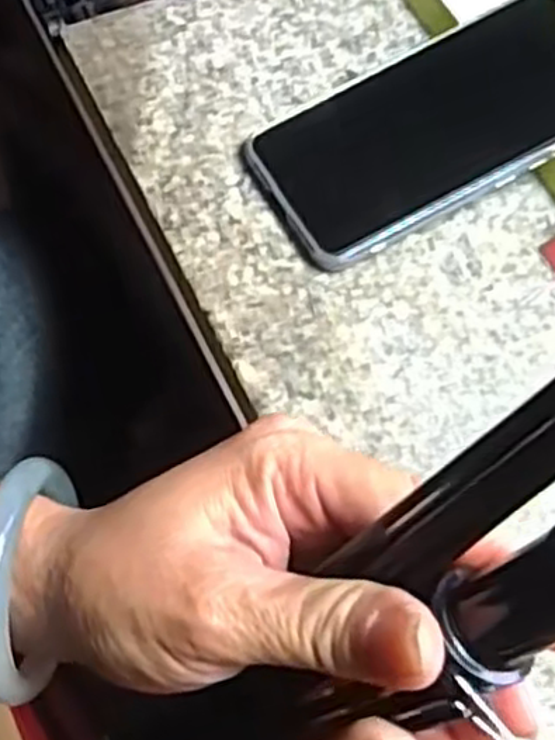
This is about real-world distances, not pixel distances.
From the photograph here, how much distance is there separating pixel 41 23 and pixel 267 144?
0.134 meters

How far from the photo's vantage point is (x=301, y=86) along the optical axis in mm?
432

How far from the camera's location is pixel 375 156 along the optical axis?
1.307 feet

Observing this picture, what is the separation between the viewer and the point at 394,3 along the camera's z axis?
1.516 ft

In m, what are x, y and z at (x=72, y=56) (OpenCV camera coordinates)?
(-0.099, -0.148, 0.419)

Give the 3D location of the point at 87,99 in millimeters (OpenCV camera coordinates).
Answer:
(-91, -126, 414)

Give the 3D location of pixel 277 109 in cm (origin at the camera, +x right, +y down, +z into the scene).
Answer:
(-0.3, -12.1, 42.5)

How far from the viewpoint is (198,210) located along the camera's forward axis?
0.392 metres

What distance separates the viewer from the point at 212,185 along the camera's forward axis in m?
0.400

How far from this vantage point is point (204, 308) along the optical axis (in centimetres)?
37.3

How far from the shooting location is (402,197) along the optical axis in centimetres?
39.0

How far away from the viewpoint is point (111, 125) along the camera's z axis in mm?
406

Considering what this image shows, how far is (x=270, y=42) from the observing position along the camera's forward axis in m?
0.440
